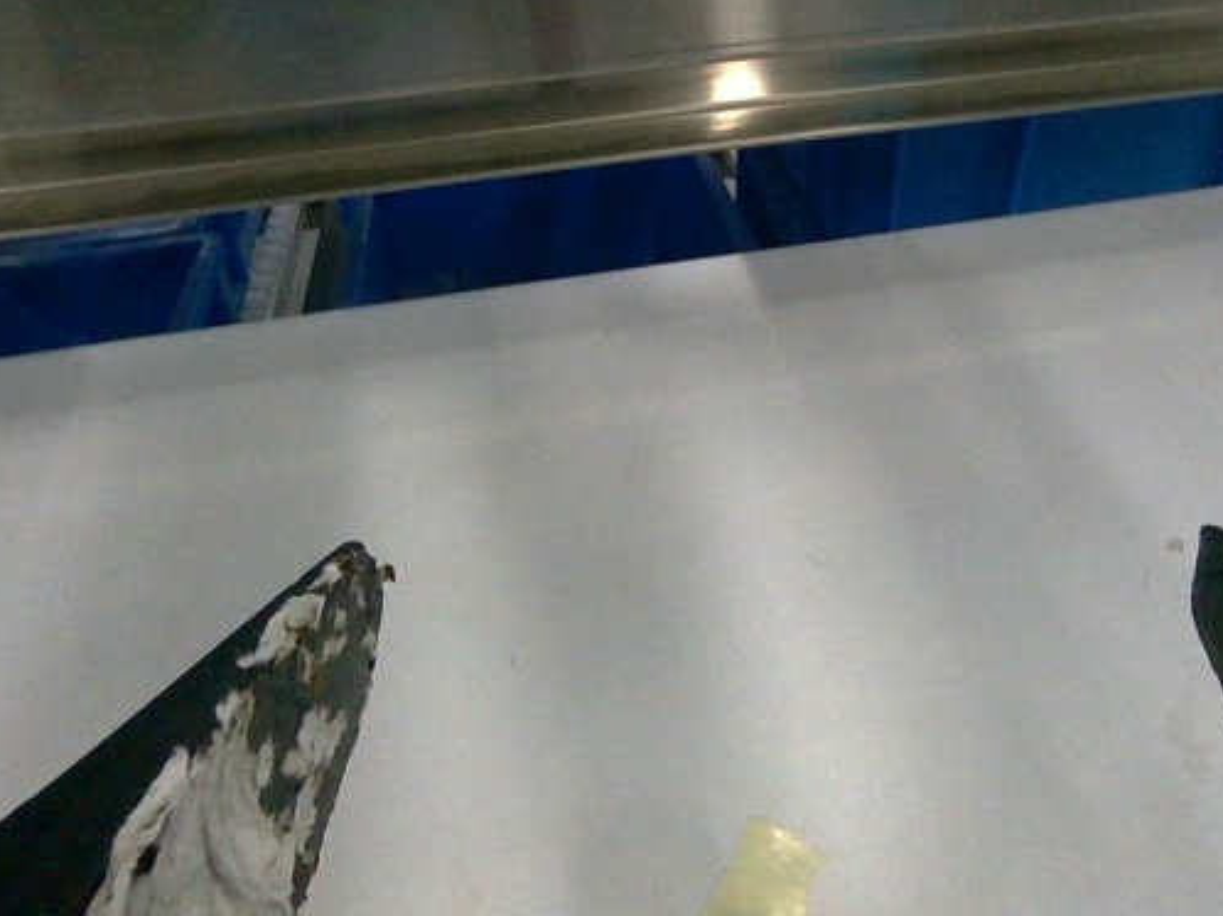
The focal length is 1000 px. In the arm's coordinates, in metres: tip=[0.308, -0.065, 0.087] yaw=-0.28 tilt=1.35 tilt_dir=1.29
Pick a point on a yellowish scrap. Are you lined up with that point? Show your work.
Yellowish scrap: at (767, 870)
Spot straight below the gripper: below the picture
Error right in the picture ~ 0.007 m
Error up in the picture ~ 0.036 m
Picture right, in the arm's axes = (cos(yaw), sin(yaw)) = (cos(-0.28), sin(-0.28)) = (0.961, -0.276)
Picture up, in the arm's axes = (-sin(yaw), cos(yaw)) = (0.276, 0.961)
Move = error right * picture right + error up * picture up = 0.007 * (0.961, -0.276) + 0.036 * (0.276, 0.961) = (0.017, 0.033) m
New position = tip + move = (0.308, -0.065) + (0.017, 0.033) = (0.325, -0.032) m
Length of the move = sqrt(0.017**2 + 0.033**2) = 0.037 m
Lined up (within 0.02 m)? 0.037 >= 0.02, so no
